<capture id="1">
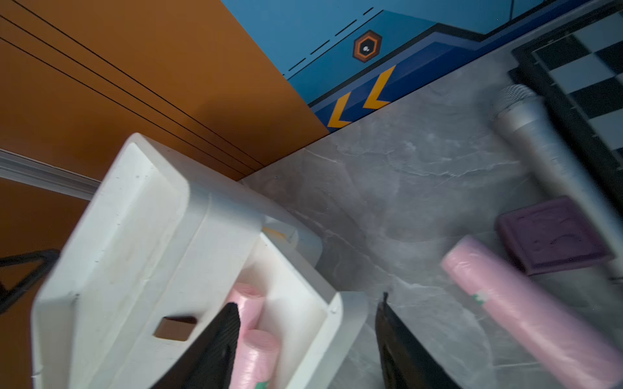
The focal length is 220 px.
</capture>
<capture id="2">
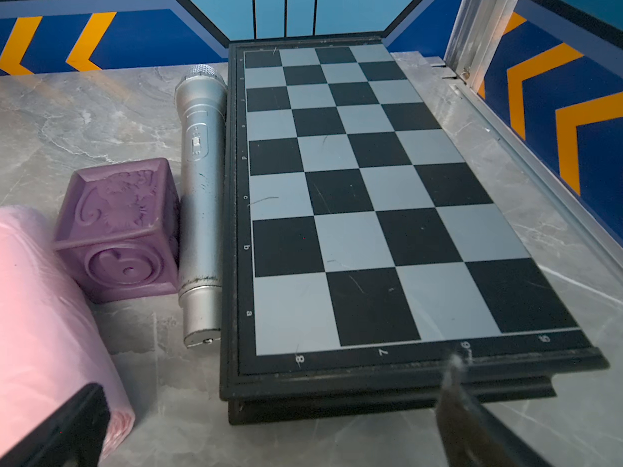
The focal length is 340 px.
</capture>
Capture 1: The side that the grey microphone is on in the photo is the right.
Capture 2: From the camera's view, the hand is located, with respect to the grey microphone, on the right.
